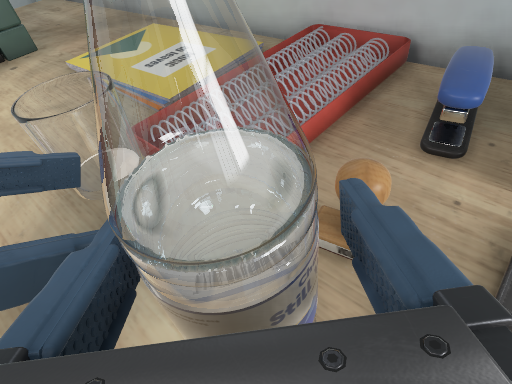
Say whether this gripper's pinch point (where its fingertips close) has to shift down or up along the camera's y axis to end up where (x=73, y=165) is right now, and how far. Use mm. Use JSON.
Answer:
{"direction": "up", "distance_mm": 35}

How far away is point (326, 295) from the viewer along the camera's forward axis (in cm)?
20.9

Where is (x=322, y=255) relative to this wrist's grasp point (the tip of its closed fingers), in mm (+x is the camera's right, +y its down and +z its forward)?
(55, 32, 78)

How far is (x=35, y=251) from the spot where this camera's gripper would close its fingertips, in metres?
0.10

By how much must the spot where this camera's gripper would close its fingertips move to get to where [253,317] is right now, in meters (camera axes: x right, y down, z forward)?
(0.007, 0.024, -0.056)

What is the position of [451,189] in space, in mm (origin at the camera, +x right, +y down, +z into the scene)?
(157, -2, 259)

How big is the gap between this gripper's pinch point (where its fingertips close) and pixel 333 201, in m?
0.13

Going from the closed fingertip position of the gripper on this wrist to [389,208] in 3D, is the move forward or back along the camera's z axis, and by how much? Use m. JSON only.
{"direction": "back", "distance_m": 0.037}

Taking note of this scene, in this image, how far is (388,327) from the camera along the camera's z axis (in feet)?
0.20

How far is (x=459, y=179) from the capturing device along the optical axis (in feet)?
0.87

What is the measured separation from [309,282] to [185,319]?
0.04 metres

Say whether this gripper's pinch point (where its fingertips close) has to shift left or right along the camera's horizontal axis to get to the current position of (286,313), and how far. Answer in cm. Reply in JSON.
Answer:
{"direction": "right", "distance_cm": 1.8}

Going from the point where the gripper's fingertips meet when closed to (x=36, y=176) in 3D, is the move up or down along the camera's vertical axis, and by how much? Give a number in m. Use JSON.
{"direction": "up", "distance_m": 0.025}

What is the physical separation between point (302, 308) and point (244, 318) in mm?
27

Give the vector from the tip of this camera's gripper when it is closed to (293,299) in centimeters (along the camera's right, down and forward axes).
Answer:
(2.0, 2.0, -5.0)

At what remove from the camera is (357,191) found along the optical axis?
131 mm

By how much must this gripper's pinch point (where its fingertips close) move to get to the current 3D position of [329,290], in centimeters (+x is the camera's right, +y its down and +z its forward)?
(5.6, 5.1, 5.8)

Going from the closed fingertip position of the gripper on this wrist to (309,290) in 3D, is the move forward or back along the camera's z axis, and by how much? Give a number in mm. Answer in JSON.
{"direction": "back", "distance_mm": 40}

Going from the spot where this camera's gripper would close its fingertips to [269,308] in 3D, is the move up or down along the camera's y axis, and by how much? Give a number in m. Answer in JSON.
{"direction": "down", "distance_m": 0.021}
